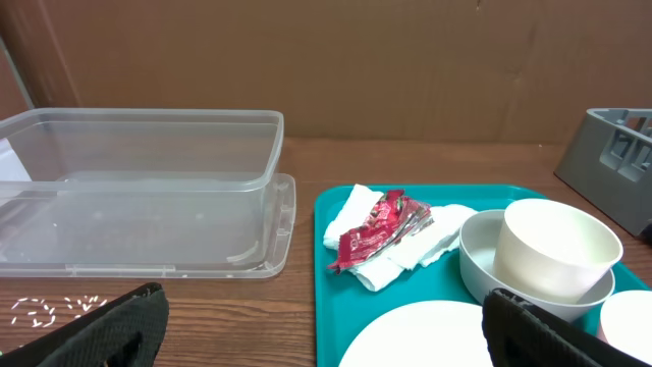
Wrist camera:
Is the white cup seen at 533,266 at a distance of less than 40 cm from the tips of the gripper fingers? Write 1 for yes and 0 for no.
Answer: 1
In a straight line, how far is the grey bowl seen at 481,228 from the fingertips?
Answer: 28.8 cm
